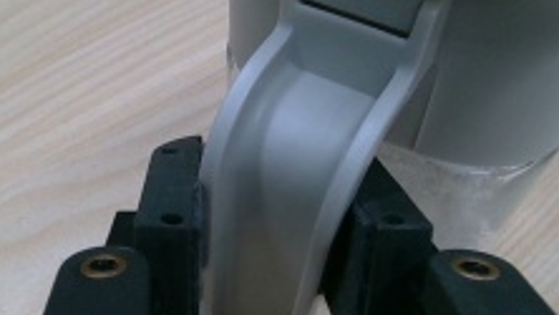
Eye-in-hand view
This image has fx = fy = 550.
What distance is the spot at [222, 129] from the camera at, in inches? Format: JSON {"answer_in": 3.5}
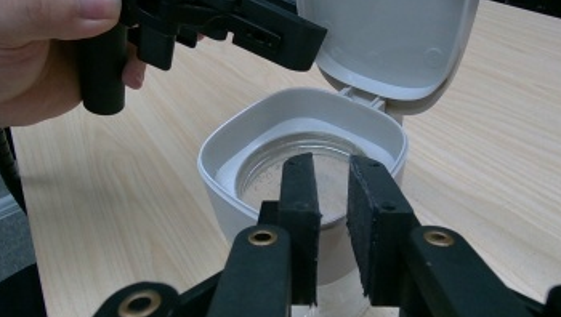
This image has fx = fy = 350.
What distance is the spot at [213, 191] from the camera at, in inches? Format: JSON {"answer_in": 4.3}
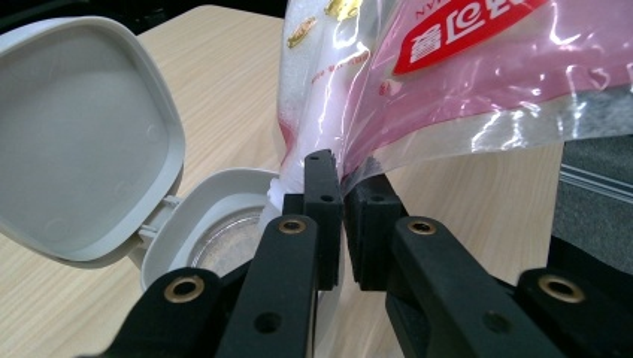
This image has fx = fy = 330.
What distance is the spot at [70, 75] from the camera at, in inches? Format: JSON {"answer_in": 4.2}
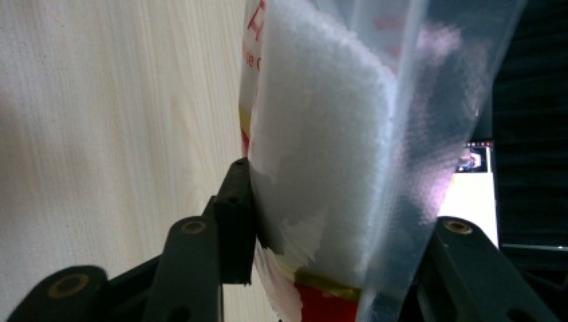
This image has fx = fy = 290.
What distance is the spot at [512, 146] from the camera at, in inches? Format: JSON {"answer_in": 62.7}
